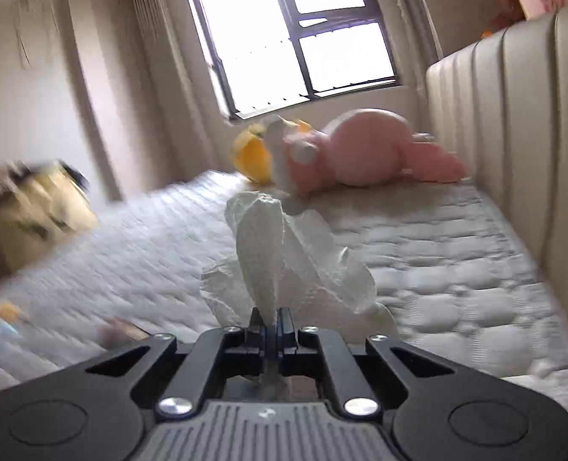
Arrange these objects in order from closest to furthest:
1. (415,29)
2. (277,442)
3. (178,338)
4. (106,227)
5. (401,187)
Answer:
(277,442), (178,338), (401,187), (106,227), (415,29)

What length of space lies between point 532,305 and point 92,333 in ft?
2.242

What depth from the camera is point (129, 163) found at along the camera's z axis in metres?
2.050

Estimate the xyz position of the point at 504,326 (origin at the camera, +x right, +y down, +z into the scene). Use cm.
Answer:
(24.0, 10.1, 27.0)

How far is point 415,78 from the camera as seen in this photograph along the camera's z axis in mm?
1812

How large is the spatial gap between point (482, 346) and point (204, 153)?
7.906 ft

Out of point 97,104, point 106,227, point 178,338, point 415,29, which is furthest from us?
point 97,104

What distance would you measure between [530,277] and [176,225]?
96.8 centimetres

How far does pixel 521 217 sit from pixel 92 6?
285.0 centimetres

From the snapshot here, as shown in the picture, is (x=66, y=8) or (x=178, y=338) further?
(x=66, y=8)

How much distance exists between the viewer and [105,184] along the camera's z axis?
192.3 cm

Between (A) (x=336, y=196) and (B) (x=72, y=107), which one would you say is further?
(B) (x=72, y=107)

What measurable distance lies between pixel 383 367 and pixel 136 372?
2.43 inches

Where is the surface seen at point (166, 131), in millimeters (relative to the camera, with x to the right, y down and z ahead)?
(-967, -832, 2414)

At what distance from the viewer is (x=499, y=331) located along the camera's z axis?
0.874 ft

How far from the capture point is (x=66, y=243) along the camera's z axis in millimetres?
1216

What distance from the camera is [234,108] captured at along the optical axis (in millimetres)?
2387

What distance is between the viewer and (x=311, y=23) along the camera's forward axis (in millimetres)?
1905

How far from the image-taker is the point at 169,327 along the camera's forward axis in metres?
0.452

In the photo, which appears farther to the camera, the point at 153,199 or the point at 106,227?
the point at 153,199

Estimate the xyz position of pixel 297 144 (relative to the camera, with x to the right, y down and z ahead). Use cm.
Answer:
(3.6, -21.9, 78.7)

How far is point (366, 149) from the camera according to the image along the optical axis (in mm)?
737

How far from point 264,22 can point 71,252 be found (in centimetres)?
204.9
